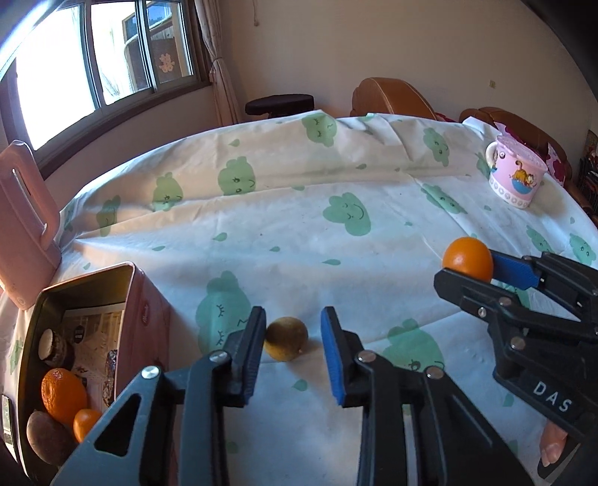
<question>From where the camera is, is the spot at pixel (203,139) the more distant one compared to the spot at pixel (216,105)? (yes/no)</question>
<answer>no</answer>
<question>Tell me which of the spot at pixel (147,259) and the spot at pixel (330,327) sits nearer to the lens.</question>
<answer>the spot at pixel (330,327)</answer>
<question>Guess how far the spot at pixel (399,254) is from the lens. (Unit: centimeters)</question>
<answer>17.4cm</answer>
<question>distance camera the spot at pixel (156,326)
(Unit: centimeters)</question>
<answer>12.8cm</answer>
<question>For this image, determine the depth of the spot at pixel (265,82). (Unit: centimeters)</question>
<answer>179.3cm</answer>
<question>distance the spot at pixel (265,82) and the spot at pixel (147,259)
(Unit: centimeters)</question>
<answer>237.0cm</answer>
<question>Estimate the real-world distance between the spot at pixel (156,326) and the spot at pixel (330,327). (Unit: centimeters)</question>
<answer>11.3cm</answer>
